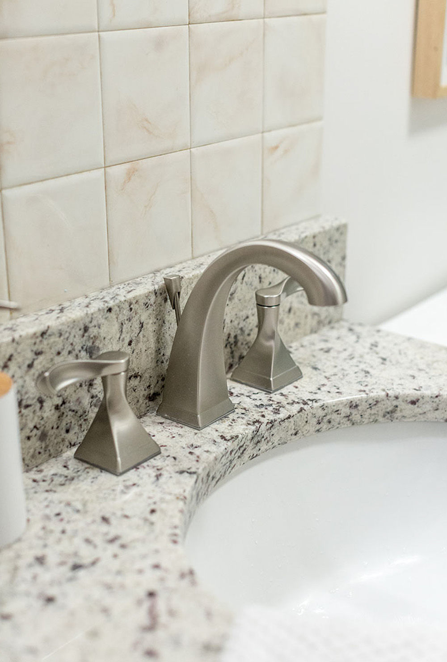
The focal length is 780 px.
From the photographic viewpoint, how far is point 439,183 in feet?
4.87

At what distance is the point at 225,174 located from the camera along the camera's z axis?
997mm

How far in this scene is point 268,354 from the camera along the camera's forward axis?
99 cm

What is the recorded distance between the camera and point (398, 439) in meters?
1.01

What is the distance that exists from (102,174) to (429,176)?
31.5 inches

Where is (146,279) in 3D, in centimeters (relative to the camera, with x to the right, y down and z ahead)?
(-9, -6, 91)

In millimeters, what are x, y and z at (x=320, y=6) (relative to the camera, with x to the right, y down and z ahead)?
(133, -442, 1068)

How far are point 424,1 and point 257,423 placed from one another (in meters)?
0.79

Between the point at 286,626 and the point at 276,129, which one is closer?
the point at 286,626

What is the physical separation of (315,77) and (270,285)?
0.30 m

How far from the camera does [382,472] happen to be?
1006mm

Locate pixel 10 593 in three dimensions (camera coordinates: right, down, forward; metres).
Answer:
(-0.17, 0.21, 0.63)

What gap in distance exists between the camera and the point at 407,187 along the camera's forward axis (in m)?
1.39

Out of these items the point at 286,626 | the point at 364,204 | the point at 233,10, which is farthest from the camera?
the point at 364,204

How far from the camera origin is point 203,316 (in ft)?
2.86

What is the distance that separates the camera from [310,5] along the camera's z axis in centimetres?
105

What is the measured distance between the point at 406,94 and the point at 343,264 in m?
0.35

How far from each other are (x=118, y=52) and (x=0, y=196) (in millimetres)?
207

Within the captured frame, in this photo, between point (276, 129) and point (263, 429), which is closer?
point (263, 429)

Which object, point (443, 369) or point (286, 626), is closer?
point (286, 626)

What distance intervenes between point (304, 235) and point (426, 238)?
486mm

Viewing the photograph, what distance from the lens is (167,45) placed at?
0.87 m

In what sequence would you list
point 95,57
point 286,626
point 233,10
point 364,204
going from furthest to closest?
1. point 364,204
2. point 233,10
3. point 95,57
4. point 286,626
